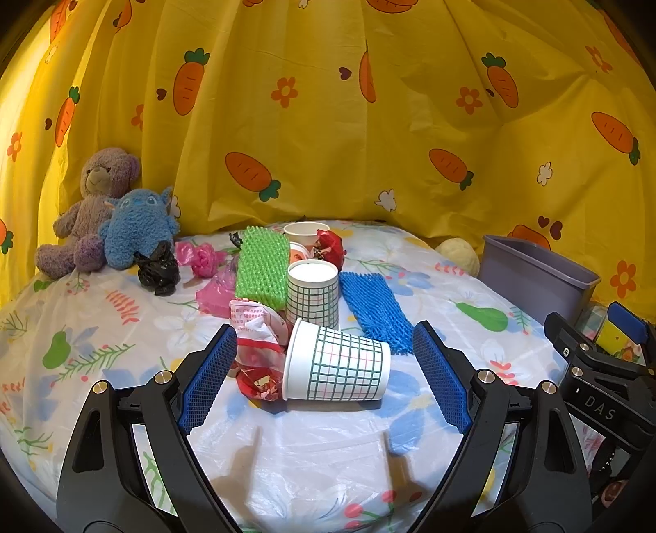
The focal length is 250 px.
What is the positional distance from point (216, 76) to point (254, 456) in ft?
2.002

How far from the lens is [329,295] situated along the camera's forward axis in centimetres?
24.4

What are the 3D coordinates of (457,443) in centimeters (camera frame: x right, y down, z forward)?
(10.5, 14.4, 13.7)

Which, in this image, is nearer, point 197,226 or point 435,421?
point 435,421

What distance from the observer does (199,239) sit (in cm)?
52.3

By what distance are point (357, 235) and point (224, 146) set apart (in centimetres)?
38.5

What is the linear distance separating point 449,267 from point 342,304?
0.811 ft

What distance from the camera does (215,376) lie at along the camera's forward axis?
0.086 meters

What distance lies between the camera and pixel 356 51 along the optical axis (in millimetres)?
400

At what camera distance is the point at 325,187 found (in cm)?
58.0

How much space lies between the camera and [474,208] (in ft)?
2.210

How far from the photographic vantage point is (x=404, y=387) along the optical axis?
201mm

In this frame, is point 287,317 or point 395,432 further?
point 287,317

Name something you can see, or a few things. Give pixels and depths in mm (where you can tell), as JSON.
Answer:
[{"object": "crumpled red-and-white wrapper", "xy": [258, 352], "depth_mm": 173}, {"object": "black bag", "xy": [157, 269], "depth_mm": 337}, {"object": "blue foam net", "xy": [374, 310]}, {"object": "upright checked cup", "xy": [313, 292], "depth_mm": 236}, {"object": "red wrapper", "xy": [329, 246], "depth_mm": 310}, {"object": "tipped paper cup", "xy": [336, 364], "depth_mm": 169}]

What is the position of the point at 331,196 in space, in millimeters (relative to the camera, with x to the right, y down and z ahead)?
(17, -158, 594)

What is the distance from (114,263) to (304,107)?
0.536 metres

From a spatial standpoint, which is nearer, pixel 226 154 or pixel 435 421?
pixel 435 421

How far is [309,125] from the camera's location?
1.676ft
